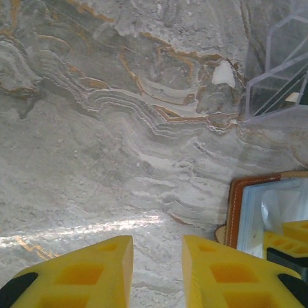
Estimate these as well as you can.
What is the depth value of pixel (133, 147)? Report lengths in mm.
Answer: Approximately 163 millimetres.
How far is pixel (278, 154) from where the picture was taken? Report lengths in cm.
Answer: Approximately 22.7 centimetres.
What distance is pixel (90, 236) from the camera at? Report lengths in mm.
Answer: Approximately 163 millimetres.
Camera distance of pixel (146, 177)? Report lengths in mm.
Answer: Approximately 172 millimetres.
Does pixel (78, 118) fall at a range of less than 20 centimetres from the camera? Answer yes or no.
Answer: Yes.
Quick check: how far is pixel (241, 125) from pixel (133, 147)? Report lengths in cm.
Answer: Approximately 9.2 centimetres.
